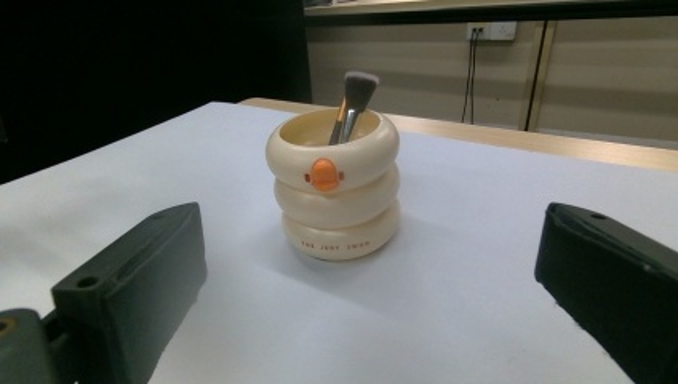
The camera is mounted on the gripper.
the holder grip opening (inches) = 3.7
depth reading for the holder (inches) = 9.0
